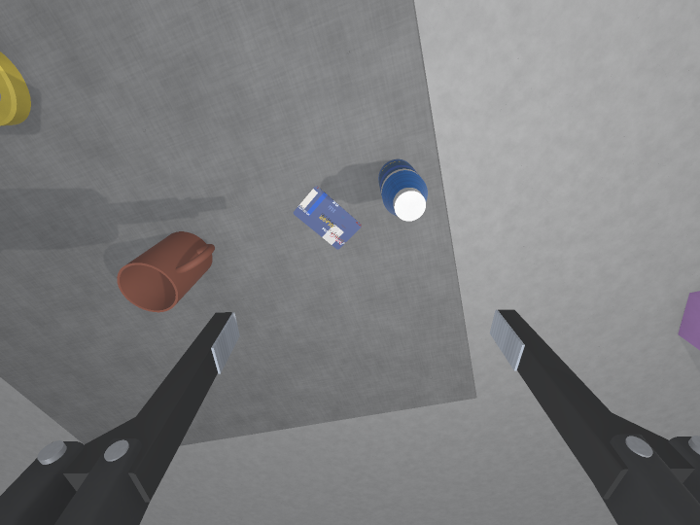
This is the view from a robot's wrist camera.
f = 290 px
[INFO] camera distance the card at (x=327, y=218) minus the bottle at (x=402, y=190): 5.3 inches
[INFO] camera depth of the mug at (x=168, y=262): 14.5 inches
[INFO] farther target (the point at (x=472, y=376), the point at (x=521, y=54)): The point at (x=521, y=54)
